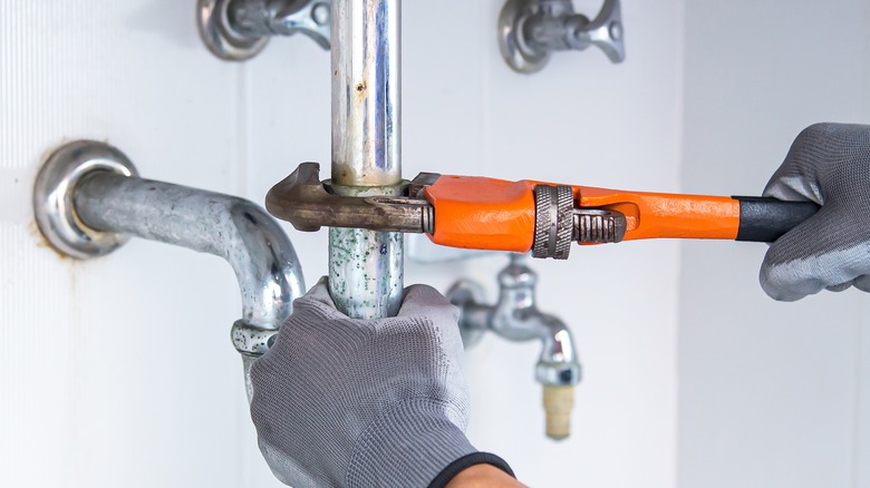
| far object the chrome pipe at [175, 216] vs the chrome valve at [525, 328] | The chrome valve. |
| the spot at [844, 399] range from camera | 115.4 cm. |
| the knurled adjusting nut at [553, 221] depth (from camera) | 66.2 cm. |
